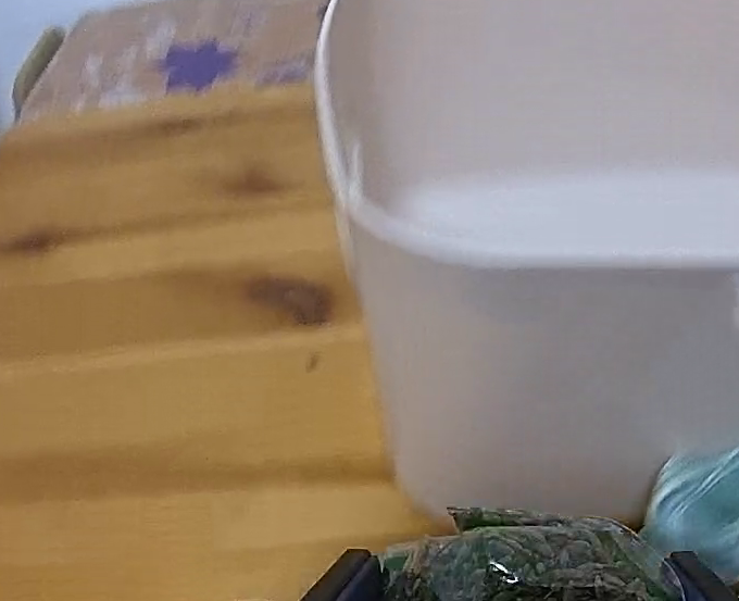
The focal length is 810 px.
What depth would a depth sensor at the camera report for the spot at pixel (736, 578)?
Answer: 18.0 centimetres
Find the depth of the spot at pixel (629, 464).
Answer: 19.8 centimetres
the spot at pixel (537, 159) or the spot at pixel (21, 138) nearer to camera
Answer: The spot at pixel (537, 159)
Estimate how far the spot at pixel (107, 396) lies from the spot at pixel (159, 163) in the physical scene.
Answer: 16.6 centimetres
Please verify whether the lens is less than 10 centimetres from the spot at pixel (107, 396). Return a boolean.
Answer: False
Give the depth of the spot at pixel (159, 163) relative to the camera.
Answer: 42.5 centimetres
